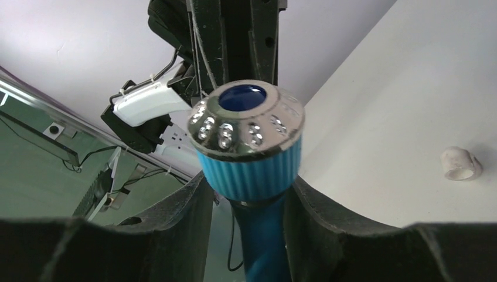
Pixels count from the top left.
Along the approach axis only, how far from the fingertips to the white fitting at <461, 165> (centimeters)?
Around 9.6 cm
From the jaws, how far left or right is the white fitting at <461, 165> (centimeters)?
Right: 27.5 cm
